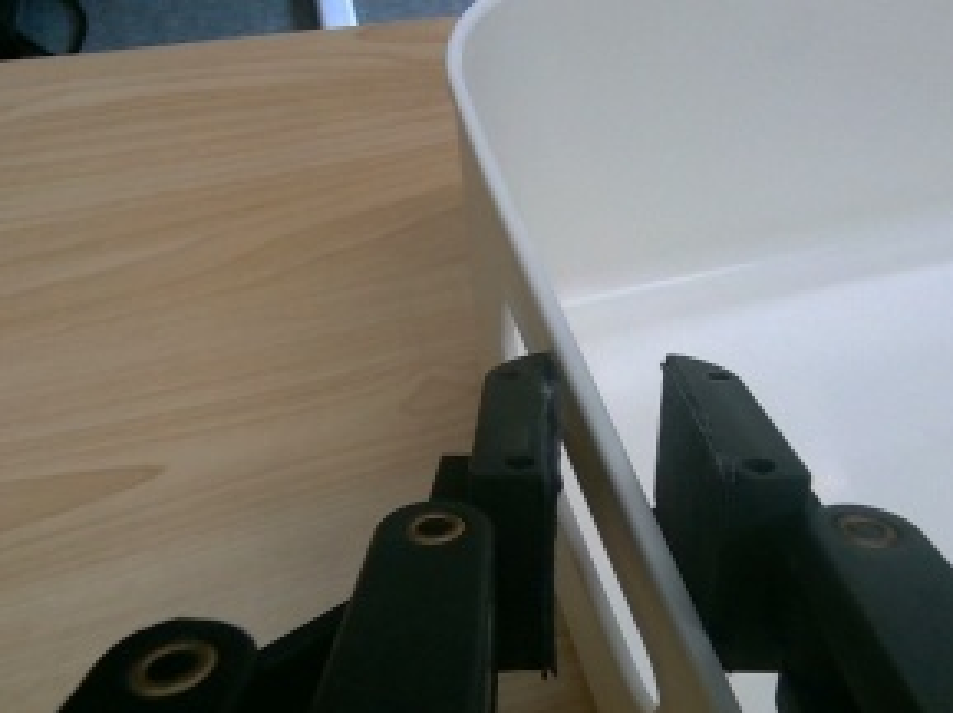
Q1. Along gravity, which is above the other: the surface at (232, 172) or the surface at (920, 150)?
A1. the surface at (920, 150)

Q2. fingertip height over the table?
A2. ~70 mm

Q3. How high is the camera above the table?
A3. ~168 mm

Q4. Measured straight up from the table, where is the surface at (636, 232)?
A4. ~21 mm

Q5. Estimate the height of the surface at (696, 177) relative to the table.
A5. ~35 mm

